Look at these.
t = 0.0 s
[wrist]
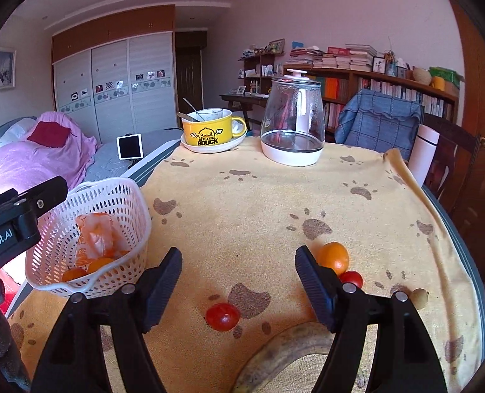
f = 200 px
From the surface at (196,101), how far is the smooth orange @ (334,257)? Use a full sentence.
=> The distance from the surface at (196,101) to the smooth orange @ (334,257) is 562.1 centimeters.
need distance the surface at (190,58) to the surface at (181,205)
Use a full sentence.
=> The estimated distance from the surface at (181,205) to the surface at (190,58) is 563.2 centimeters.
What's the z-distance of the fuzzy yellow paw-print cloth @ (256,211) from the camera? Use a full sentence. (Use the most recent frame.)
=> The fuzzy yellow paw-print cloth @ (256,211) is at a depth of 28.8 centimeters.
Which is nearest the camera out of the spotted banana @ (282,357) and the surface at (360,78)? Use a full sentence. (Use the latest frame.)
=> When the spotted banana @ (282,357) and the surface at (360,78) are compared by distance to the camera, the closer is the spotted banana @ (282,357).
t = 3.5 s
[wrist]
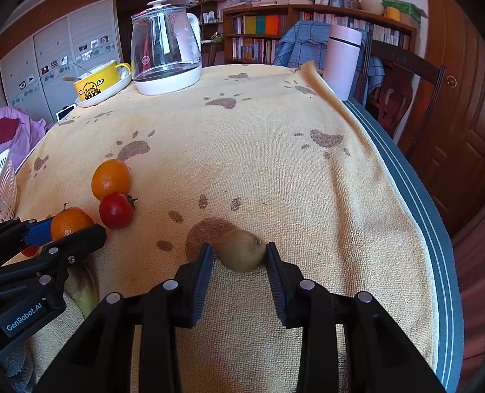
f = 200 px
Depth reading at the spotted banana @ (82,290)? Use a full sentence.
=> The distance from the camera to the spotted banana @ (82,290) comes out to 8.4 centimeters.
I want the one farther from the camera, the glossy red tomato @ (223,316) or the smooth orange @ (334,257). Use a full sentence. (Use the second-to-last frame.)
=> Between the smooth orange @ (334,257) and the glossy red tomato @ (223,316), the one that lies farther from the camera is the smooth orange.
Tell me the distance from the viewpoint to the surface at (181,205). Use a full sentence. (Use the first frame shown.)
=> From the lens, the surface at (181,205) is about 30.1 centimeters away.
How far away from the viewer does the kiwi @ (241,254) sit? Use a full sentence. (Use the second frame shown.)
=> The kiwi @ (241,254) lies at roughly 10.5 centimeters from the camera.
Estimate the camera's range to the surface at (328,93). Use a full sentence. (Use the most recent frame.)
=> The depth of the surface at (328,93) is 29.4 centimeters.
